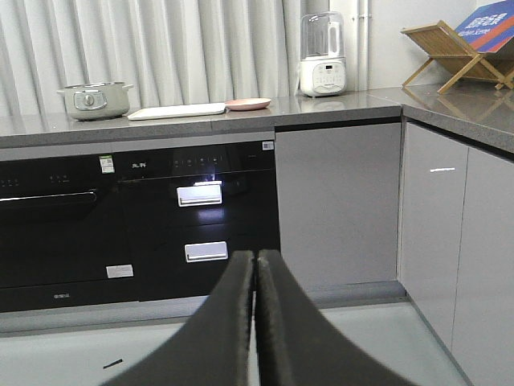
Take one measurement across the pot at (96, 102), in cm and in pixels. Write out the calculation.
True size ~ 13.7 cm
Edge pixels: (94, 83), (98, 118)
Size in the image = sqrt((98 - 94)**2 + (118 - 83)**2) = 35 px
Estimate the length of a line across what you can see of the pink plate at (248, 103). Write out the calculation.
True size ~ 17.3 cm
Edge pixels: (226, 106), (269, 102)
Size in the image = sqrt((269 - 226)**2 + (106 - 102)**2) = 43 px
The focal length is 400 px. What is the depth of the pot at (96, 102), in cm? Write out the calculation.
Distance from the camera = focal length * true size / size in the image = 400 * 13.7 / 35 = 156.6 cm
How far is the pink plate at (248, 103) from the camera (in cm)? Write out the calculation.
Distance from the camera = focal length * true size / size in the image = 400 * 17.3 / 43 = 160.9 cm
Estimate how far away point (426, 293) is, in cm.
137.1
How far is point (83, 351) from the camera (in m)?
1.537
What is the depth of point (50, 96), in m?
1.990
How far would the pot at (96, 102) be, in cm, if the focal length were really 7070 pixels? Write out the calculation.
Distance from the camera = focal length * true size / size in the image = 7070 * 13.7 / 35 = 2767.4 cm
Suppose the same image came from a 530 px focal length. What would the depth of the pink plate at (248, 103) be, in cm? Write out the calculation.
Distance from the camera = focal length * true size / size in the image = 530 * 17.3 / 43 = 213.2 cm
